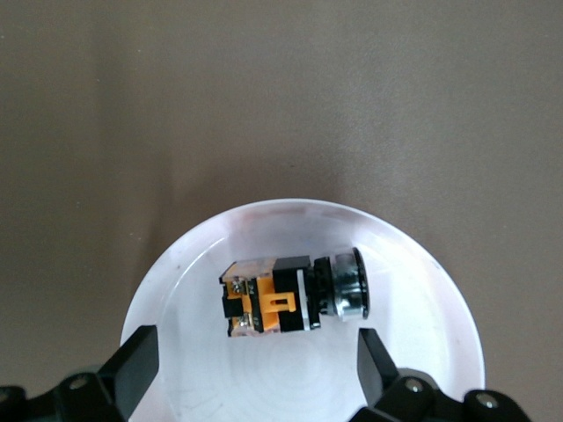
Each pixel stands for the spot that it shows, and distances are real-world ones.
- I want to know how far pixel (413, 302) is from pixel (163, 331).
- ~13.7 centimetres
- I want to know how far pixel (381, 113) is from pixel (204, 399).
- ~18.6 centimetres
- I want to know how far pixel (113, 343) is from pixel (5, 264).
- ~8.1 centimetres
